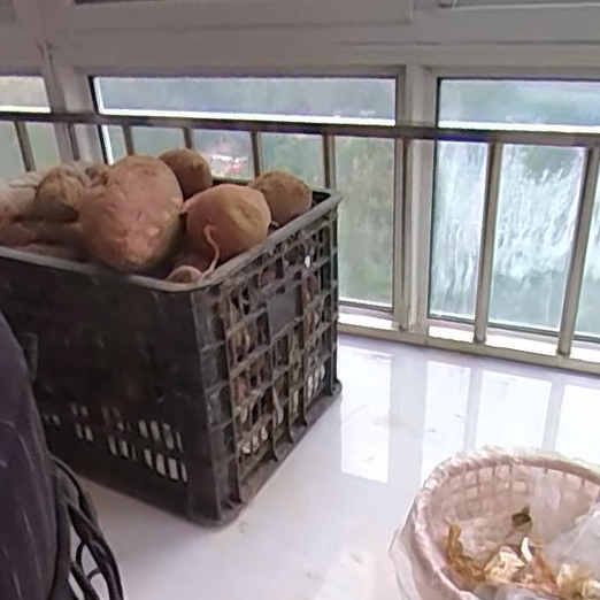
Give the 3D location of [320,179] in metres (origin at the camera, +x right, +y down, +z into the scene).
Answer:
(0.034, -0.202, 1.075)

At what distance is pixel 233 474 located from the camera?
2.394ft

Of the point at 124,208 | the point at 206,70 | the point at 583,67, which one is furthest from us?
the point at 206,70

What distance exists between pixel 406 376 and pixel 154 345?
0.472 m

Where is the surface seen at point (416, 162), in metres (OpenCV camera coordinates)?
(0.172, -0.203, 0.945)

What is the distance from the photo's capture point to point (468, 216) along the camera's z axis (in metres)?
1.007

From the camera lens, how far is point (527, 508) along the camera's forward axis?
1.771 ft

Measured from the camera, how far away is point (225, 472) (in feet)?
2.346

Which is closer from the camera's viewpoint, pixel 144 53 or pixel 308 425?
pixel 308 425

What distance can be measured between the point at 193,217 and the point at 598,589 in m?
0.474

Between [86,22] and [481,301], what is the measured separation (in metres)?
0.790

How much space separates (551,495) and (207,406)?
0.334 m

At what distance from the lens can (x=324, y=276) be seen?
2.722 ft

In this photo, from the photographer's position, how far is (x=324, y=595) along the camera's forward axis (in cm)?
64.0

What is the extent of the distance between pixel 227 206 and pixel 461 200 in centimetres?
49.5

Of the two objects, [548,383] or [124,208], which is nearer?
[124,208]

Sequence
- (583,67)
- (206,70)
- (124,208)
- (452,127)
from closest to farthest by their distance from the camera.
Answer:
(124,208)
(583,67)
(452,127)
(206,70)

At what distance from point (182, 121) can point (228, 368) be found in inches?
18.37

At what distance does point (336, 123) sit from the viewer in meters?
0.897

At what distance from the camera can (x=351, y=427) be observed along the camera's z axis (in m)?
0.875

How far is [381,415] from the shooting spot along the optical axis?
2.970 feet

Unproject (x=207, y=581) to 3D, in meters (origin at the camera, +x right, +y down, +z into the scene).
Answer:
(-0.097, 0.295, 0.672)

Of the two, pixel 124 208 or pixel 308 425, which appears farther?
pixel 308 425
